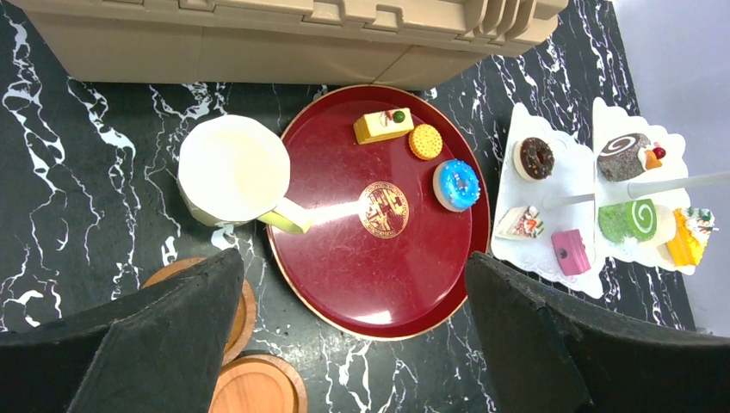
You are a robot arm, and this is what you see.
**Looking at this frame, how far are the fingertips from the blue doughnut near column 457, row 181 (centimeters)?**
35.9cm

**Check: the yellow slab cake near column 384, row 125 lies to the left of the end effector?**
no

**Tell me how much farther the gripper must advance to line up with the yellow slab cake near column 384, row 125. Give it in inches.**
10.7in

